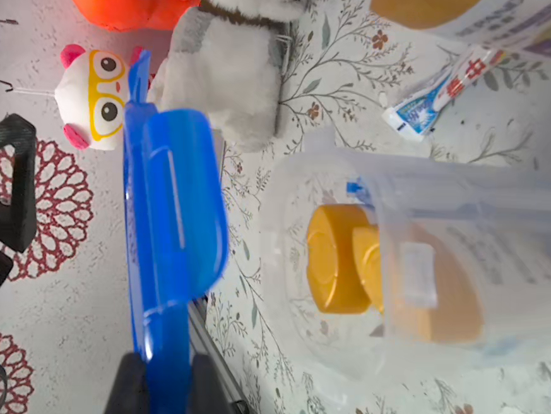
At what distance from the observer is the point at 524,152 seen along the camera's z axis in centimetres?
25.6

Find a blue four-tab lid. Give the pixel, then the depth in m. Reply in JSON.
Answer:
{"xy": [171, 213], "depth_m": 0.085}

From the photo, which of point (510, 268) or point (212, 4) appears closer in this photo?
point (510, 268)

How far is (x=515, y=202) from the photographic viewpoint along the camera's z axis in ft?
0.639

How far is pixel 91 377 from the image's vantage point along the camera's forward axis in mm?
695

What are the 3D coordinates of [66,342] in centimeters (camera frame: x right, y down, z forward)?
(-33.6, 20.6, 65.6)

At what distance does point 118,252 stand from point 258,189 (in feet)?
0.950

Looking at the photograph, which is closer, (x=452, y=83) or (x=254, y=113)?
(x=452, y=83)

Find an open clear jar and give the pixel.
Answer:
(471, 254)

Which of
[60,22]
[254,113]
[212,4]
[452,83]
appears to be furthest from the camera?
[60,22]

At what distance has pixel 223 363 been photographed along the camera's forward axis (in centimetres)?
58.5

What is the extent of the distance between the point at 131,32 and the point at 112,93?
4.20 inches

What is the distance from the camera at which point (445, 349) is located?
15.5cm

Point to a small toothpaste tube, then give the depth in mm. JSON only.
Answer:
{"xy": [438, 90], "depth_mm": 278}

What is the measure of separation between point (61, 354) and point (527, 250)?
676 mm

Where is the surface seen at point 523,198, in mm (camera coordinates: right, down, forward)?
(94, -5, 199)

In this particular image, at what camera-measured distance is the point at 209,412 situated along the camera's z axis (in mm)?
80

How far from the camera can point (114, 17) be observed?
0.472 metres

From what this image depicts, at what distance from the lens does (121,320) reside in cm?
69.3

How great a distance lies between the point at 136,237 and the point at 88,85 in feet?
1.488
